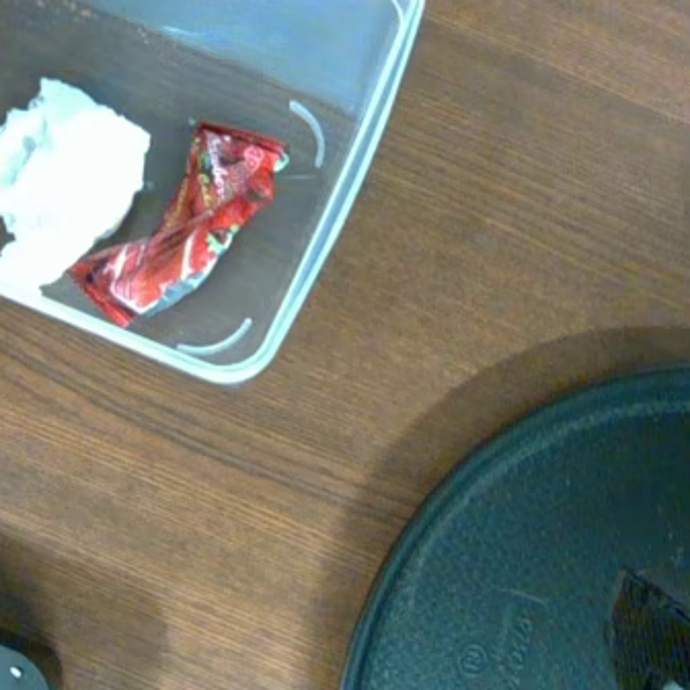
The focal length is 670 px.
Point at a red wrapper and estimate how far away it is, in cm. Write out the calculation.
Pixel: (136, 276)
Edge pixels: (105, 310), (261, 136)
Span in the image = √((261 - 105)² + (310 - 136)²) = 234 px
True span ≈ 11.1 cm
Depth = focal length × true span / span in the image = 670 × 11.1 / 234 = 31.8 cm
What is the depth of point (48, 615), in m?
0.304
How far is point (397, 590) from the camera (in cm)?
30.6
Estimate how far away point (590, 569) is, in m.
0.315
